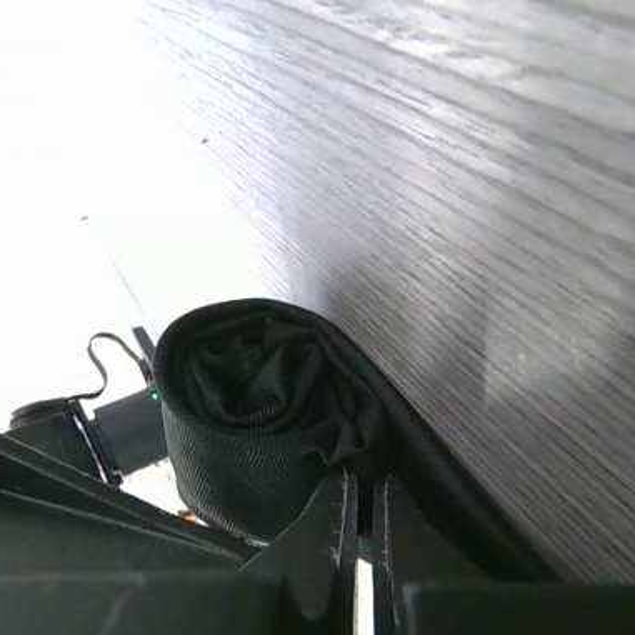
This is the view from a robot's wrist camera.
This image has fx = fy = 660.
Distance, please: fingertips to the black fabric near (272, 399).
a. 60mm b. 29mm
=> b. 29mm
